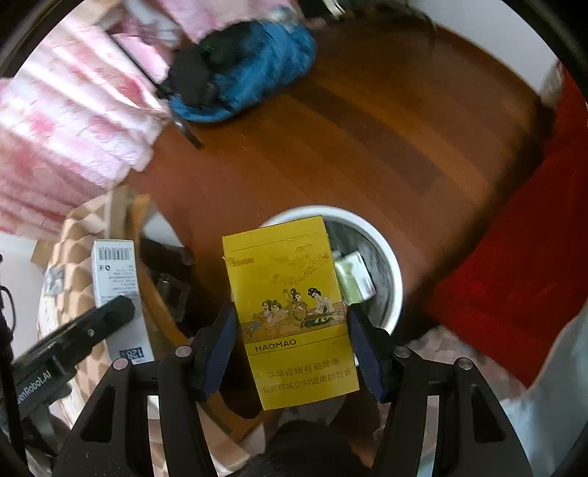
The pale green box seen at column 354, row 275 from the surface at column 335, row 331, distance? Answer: The straight-line distance between the pale green box seen at column 354, row 275 and the surface at column 335, row 331 is 29.0 cm.
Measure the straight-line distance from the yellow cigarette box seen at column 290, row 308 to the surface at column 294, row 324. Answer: Measured in 3D, the distance from the yellow cigarette box seen at column 290, row 308 to the surface at column 294, row 324 is 0.9 cm.
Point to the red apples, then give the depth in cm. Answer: This photo doesn't show any red apples.
